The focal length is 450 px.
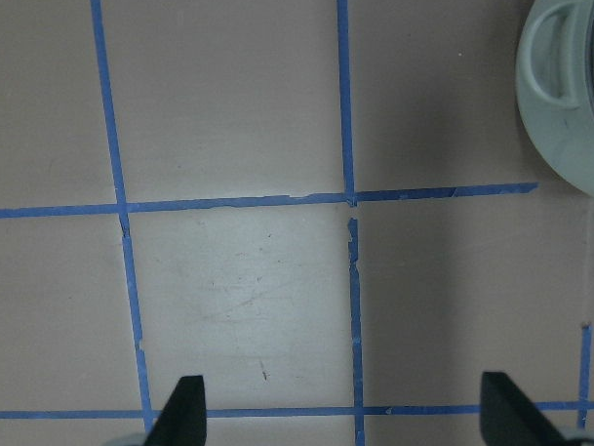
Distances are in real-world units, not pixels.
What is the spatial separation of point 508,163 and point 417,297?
0.163 m

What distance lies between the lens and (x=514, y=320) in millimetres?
471

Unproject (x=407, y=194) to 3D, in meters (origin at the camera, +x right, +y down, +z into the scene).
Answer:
(0.112, -0.029, 0.455)

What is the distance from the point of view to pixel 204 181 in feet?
1.533

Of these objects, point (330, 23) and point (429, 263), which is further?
point (429, 263)

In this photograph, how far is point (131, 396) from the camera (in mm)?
521

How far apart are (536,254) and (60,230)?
50.0cm

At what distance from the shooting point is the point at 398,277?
0.472m

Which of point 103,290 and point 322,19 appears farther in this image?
point 103,290

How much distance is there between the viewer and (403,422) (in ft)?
1.646

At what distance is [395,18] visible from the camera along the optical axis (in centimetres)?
42.4

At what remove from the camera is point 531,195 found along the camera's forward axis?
0.446 m

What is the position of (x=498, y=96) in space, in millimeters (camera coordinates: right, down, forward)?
(195, -122, 430)

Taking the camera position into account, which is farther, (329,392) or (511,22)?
(329,392)

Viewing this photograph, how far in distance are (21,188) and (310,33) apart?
0.342 meters

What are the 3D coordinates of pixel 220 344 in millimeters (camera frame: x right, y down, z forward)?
(-84, 134, 500)

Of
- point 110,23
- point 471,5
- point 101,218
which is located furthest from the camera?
point 101,218

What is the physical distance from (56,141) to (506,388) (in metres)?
0.480

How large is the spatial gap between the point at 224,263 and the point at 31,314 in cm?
23.0

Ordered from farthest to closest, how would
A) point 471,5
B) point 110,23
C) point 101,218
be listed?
1. point 101,218
2. point 110,23
3. point 471,5

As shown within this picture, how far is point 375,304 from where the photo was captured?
0.479m

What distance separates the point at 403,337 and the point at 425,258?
9.0 cm

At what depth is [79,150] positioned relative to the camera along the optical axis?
0.471 metres
